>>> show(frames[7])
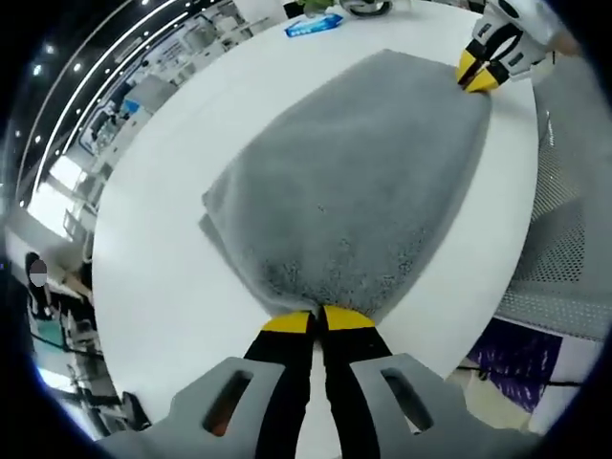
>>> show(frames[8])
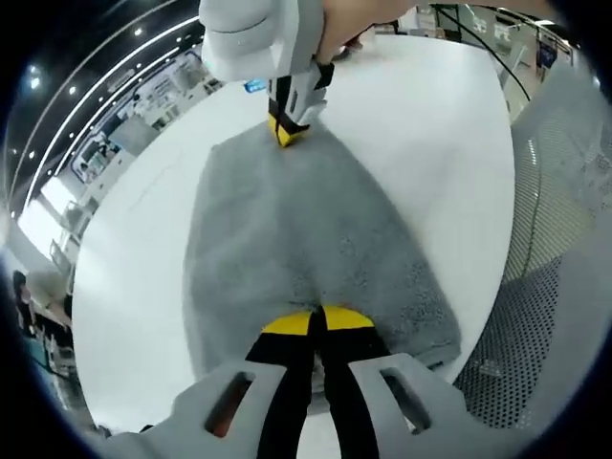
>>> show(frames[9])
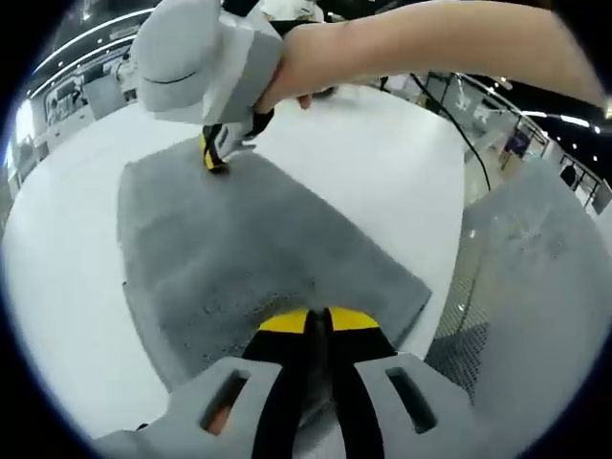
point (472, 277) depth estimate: 0.178m.
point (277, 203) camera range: 0.175m.
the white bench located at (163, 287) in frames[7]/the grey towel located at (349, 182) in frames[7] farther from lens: The white bench.
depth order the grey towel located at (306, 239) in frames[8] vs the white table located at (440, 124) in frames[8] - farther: The white table.
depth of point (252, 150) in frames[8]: 0.240m.
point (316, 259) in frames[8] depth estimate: 0.136m.
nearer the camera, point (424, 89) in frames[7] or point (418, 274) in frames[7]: Point (418, 274) in frames[7].
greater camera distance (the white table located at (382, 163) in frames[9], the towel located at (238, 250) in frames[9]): The white table.
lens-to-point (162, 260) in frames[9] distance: 0.115m.
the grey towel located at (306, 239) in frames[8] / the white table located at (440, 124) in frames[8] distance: 0.228m.
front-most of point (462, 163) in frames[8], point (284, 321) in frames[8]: Point (284, 321) in frames[8].
